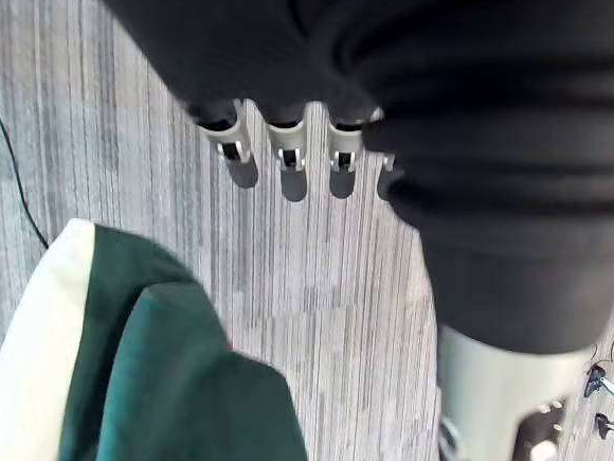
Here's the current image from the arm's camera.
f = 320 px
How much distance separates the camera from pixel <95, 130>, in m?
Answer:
approx. 0.506 meters
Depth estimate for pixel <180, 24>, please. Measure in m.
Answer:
approx. 0.071 meters
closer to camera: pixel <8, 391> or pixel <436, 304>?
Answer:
pixel <436, 304>
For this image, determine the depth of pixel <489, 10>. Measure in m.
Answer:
approx. 0.045 meters
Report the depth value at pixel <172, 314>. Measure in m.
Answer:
approx. 0.143 meters
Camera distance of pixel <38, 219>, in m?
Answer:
approx. 0.490 meters
